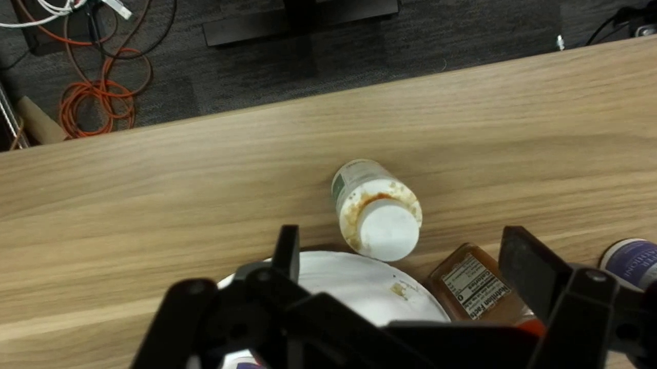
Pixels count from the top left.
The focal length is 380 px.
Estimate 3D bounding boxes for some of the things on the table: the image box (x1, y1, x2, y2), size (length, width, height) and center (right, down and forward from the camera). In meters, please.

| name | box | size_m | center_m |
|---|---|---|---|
| white bottle | [332, 159, 422, 261] | [0.040, 0.036, 0.096] | [0.023, 0.007, 0.213] |

